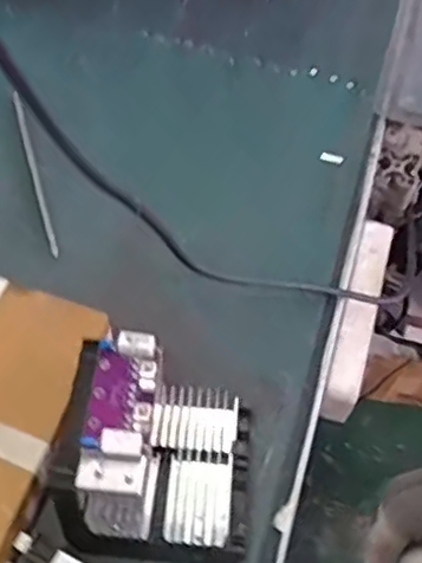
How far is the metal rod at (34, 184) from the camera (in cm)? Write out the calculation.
Endpoints: (14, 92), (55, 259)
Real size ≈ 15.5 cm
Size in the image = √((55 - 14)² + (259 - 92)²) = 172 px
Focal length ≈ 720 px
Depth = focal length × real size / size in the image = 720 × 15.5 / 172 = 64.9 cm
